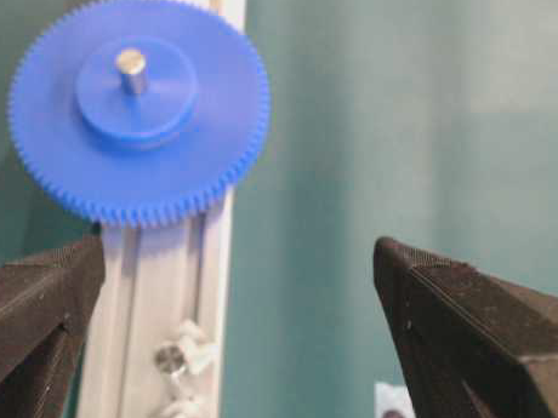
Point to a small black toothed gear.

I can't answer that: there isn't a small black toothed gear in the photo.

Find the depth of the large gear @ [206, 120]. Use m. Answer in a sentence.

From where the picture was taken, the large gear @ [206, 120] is about 0.362 meters away.

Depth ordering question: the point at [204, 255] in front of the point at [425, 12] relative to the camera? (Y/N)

Y

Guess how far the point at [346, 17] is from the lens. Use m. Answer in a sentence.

From the viewpoint of this photo, the point at [346, 17] is 0.476 meters away.

